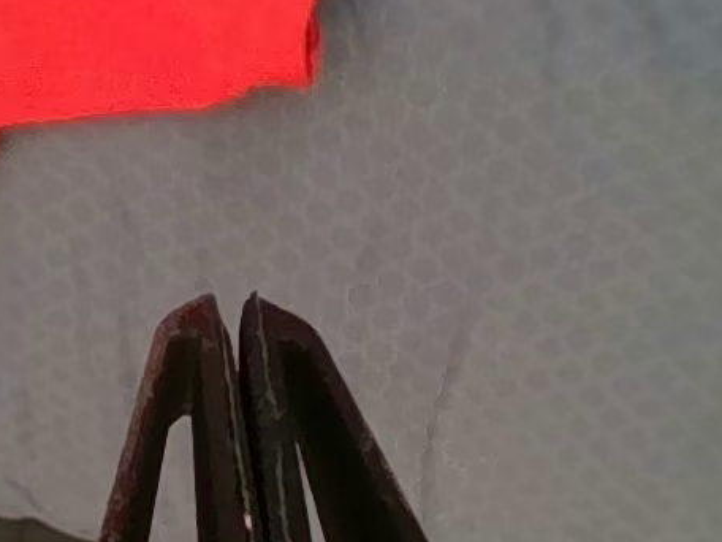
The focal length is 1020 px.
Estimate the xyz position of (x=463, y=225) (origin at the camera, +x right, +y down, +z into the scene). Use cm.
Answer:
(2.1, -1.0, 23.5)

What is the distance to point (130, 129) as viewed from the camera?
0.239 m

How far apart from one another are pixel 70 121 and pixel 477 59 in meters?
0.094

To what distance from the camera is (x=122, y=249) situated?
246 mm

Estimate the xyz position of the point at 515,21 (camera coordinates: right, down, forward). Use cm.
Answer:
(3.0, -5.1, 22.3)

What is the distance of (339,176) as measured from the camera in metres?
0.236

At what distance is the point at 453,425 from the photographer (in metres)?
0.240

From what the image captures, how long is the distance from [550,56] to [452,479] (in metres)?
0.095

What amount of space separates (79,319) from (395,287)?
0.262ft

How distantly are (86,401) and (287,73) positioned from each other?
100 millimetres

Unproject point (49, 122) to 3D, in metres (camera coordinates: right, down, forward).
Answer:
(-0.076, -0.037, 0.239)

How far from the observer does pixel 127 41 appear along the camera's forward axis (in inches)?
9.06

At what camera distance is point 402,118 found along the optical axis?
0.758 feet

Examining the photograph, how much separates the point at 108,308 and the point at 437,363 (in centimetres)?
8.2

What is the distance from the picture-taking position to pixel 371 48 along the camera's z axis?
0.228 m

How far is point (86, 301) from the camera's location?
0.250m

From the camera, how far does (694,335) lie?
0.227 meters

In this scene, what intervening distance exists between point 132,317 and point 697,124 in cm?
13.3
